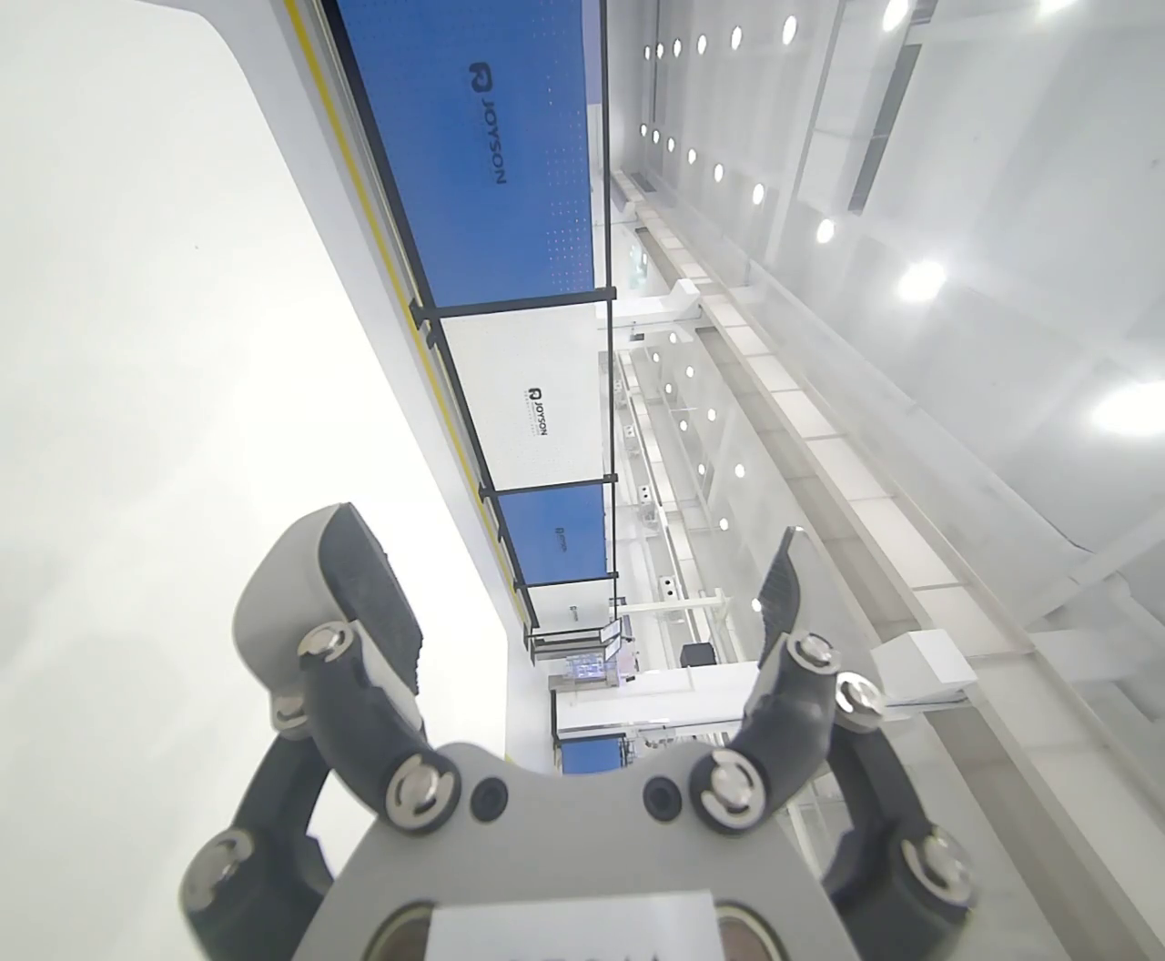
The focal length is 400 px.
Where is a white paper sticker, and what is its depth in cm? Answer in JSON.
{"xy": [644, 925], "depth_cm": 4.6}
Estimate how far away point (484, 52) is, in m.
0.988
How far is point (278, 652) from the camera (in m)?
0.080
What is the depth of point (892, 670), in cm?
265.7
